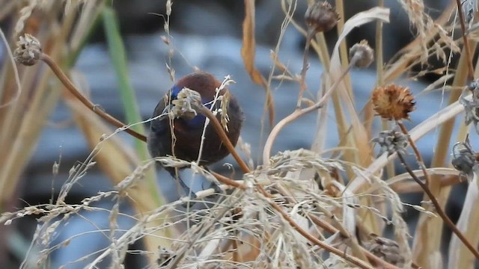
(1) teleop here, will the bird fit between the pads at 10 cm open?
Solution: Yes
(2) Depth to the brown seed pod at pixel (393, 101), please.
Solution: 58 cm
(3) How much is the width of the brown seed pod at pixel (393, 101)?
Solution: 2 cm
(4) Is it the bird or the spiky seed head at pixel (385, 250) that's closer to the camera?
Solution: The spiky seed head
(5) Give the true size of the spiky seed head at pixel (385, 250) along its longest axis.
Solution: 2 cm
